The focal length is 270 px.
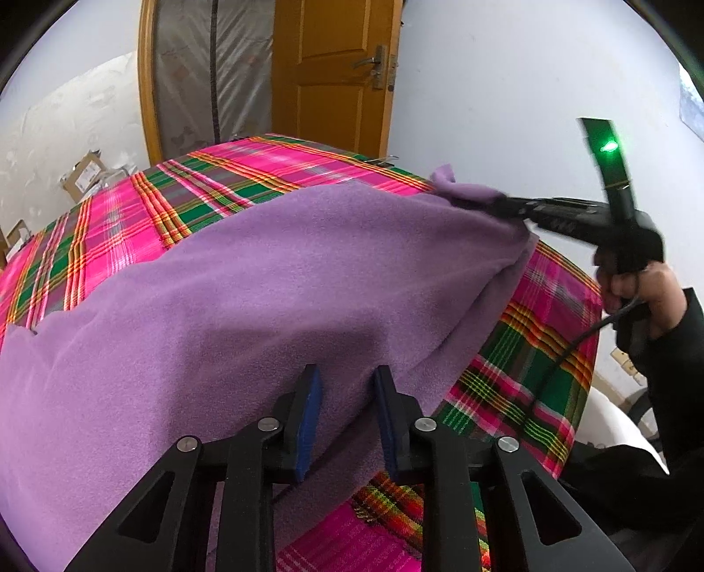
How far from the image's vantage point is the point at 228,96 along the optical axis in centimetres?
116.6

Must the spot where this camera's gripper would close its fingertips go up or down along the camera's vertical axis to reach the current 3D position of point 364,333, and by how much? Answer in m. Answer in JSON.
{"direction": "up", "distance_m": 0.020}

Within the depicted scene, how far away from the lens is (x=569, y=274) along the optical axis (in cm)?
21.9

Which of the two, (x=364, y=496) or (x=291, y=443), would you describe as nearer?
(x=291, y=443)

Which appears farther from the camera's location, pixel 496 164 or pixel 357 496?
pixel 496 164

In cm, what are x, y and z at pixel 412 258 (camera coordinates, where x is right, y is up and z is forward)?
(4.4, 3.0, 18.4)

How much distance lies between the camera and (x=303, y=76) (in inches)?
40.09

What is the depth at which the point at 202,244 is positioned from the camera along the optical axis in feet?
0.540

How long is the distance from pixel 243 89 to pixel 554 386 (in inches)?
75.16

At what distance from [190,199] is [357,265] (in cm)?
26.0

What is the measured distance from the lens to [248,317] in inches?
5.27

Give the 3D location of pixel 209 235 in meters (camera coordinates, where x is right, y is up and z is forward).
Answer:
(-0.098, 0.047, 0.167)

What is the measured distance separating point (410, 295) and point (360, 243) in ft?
0.197

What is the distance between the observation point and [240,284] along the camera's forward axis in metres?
0.149

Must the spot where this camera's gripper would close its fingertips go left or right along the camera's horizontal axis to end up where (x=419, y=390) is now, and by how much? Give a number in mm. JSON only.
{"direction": "right", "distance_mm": 35}

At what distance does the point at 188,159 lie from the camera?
1.418 feet

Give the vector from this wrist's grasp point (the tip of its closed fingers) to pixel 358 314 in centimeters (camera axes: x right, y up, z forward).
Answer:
(0.4, 2.9, 0.2)

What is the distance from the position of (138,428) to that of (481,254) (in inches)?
10.00

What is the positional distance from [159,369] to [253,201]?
0.723 ft

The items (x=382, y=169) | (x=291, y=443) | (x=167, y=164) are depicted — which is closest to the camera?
(x=291, y=443)

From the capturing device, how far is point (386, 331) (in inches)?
5.16

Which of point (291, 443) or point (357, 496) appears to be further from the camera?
point (357, 496)

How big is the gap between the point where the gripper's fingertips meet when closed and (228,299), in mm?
77

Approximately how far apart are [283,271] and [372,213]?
3.26 inches

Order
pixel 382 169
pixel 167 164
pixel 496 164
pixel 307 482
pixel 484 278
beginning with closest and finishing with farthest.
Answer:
pixel 307 482
pixel 484 278
pixel 382 169
pixel 167 164
pixel 496 164

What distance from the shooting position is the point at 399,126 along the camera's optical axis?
3.430ft

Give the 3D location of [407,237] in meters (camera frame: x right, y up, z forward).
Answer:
(0.043, 0.049, 0.198)
